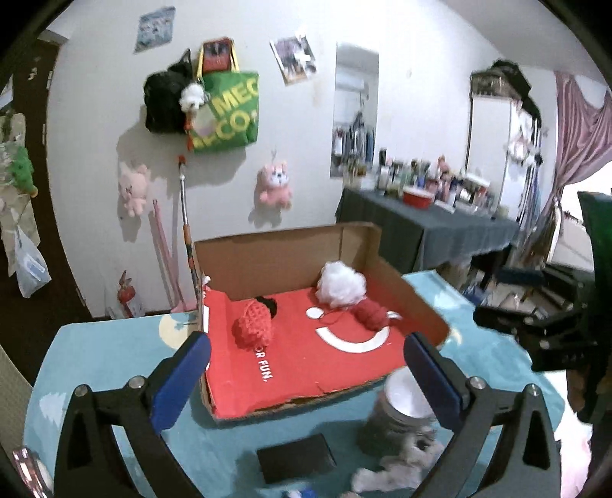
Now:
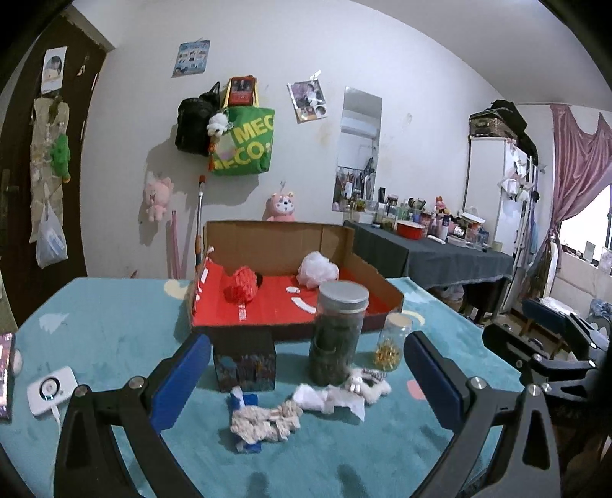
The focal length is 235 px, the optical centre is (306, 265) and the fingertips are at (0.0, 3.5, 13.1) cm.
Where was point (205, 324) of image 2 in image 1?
[231, 415]
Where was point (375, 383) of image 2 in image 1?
[428, 445]
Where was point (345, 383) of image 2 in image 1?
[401, 454]
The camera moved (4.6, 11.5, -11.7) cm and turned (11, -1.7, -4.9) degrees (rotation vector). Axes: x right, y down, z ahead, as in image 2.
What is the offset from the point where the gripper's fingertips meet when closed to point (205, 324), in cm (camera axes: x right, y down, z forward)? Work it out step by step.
In image 1: (231, 415)
Lens distortion: too large to triangulate
Depth ≈ 32.4 cm
Right of the camera ≈ -15.4 cm
Down from the camera ≈ 8.8 cm
Offset = (right, down, depth) - fingertips = (-15.4, 8.8, 32.4) - (0.0, 3.5, 13.1) = (-15.4, 5.3, 19.3) cm
Between the fingers? no
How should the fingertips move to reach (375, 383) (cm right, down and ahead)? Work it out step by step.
In image 1: (428, 445)
Lens distortion: too large to triangulate
Depth ≈ 26.1 cm
Right of the camera ≈ 8.6 cm
Down from the camera ≈ 14.8 cm
Offset = (right, down, depth) - fingertips = (8.6, 14.8, 26.1) - (0.0, 3.5, 13.1) = (8.6, 11.3, 13.0) cm
Between the fingers? no
